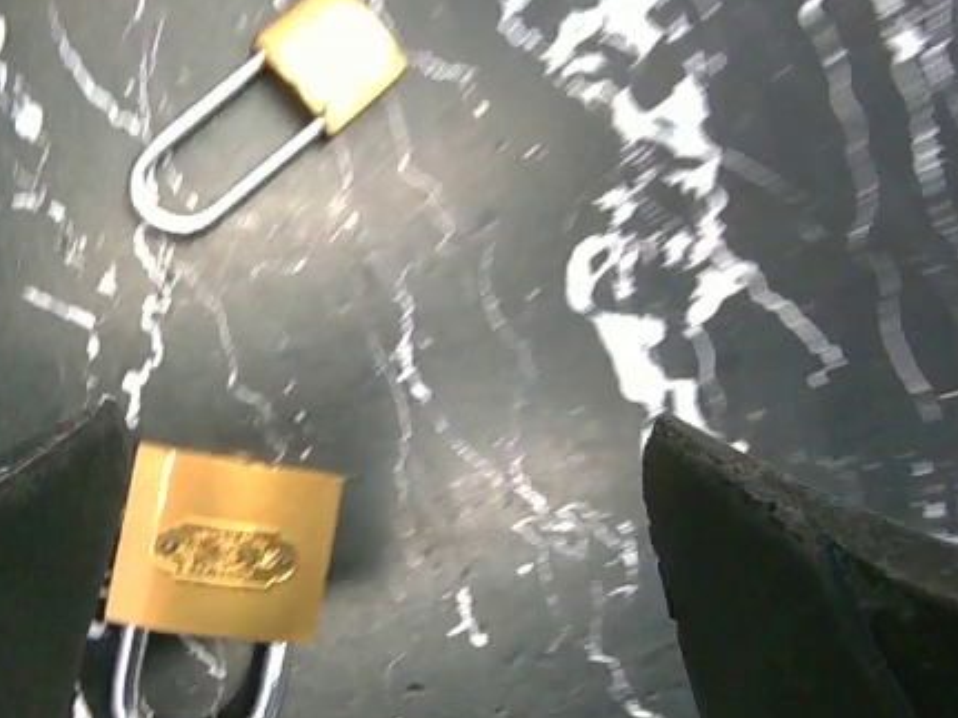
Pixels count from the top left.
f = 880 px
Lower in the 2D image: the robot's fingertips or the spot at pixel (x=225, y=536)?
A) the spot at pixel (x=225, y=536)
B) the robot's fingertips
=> A) the spot at pixel (x=225, y=536)
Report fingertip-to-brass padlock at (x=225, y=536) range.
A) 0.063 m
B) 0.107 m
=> A) 0.063 m
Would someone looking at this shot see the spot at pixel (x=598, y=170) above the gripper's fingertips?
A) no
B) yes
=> B) yes
